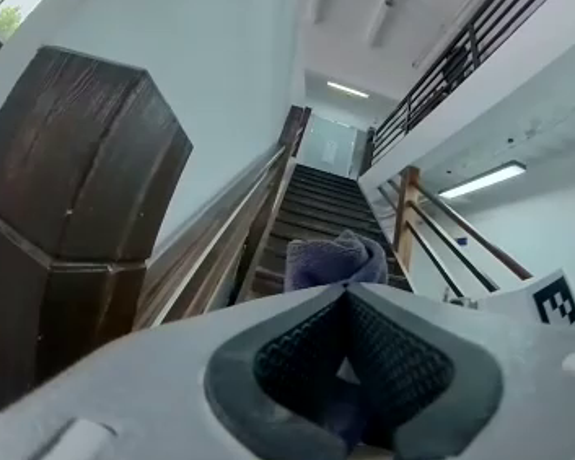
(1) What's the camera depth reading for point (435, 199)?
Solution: I'd estimate 1.76 m.
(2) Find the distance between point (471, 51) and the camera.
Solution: Estimated at 1.47 m.
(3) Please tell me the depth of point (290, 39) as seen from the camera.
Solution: Around 1.16 m.
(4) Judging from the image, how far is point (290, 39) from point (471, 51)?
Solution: roughly 1.85 m
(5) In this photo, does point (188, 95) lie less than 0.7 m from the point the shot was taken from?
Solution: yes
